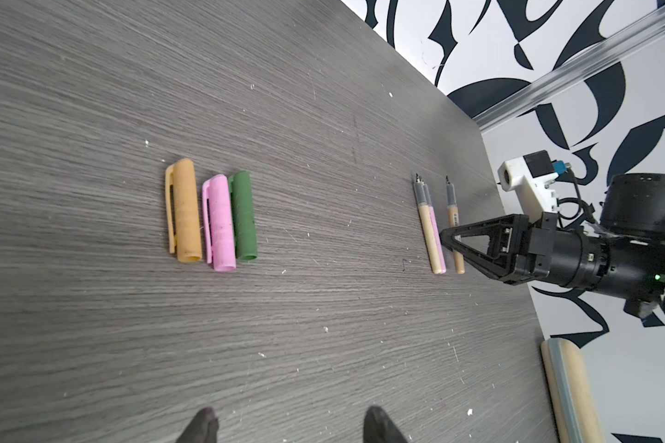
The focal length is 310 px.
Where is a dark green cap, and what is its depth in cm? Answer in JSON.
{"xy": [238, 183], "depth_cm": 20.8}
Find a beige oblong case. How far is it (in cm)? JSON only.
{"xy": [582, 438], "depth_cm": 46.5}
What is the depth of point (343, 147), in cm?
32.6
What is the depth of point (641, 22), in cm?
55.4
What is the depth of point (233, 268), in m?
0.190
